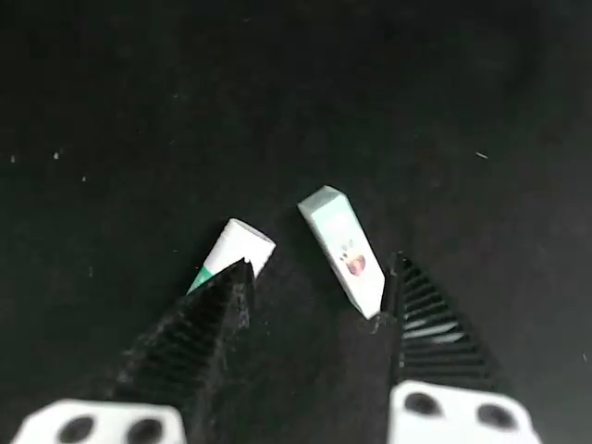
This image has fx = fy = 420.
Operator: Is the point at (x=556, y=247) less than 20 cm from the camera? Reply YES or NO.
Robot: NO
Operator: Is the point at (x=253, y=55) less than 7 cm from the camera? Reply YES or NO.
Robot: NO
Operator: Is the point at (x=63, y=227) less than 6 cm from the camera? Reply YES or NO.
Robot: NO
